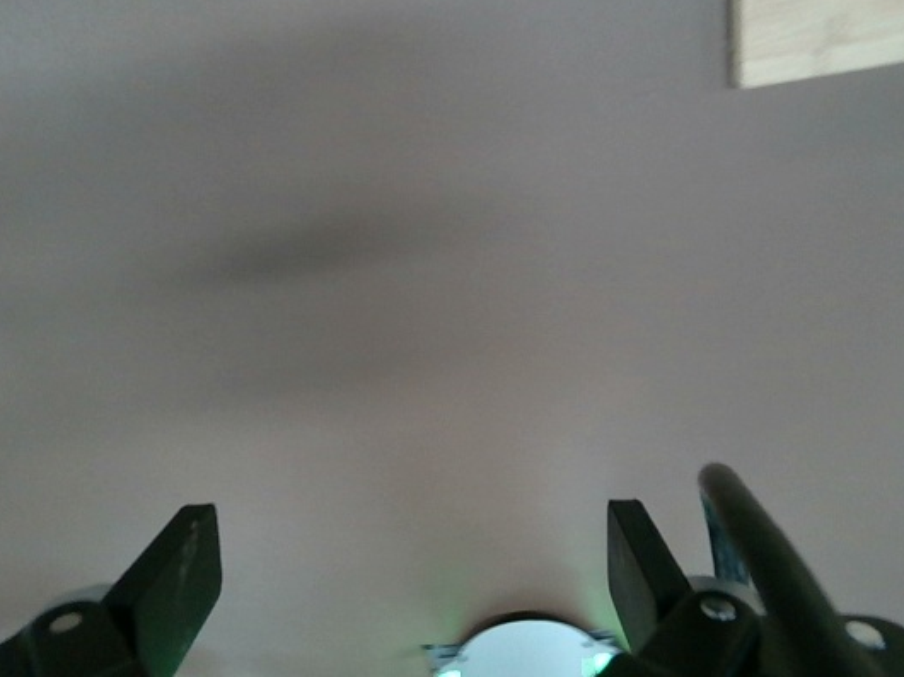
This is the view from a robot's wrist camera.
Q: Next target the wooden cutting board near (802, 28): what gripper-frame move gets the fingertips there in cm?
A: right by 22.4; up by 17.9; forward by 25.5
